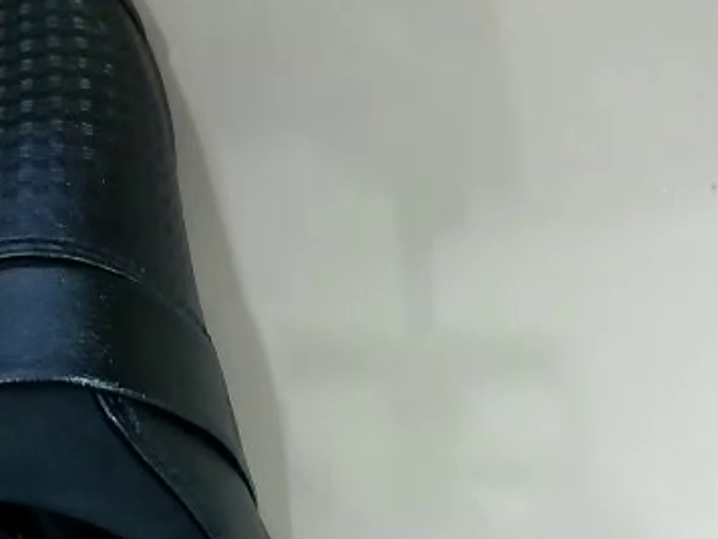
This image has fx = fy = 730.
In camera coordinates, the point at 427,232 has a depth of 202 mm.
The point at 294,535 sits 208 mm from the camera.
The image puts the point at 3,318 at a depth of 110 mm.
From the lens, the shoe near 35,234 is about 119 mm away.
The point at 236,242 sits 198 mm from the camera.
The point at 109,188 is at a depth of 132 mm.
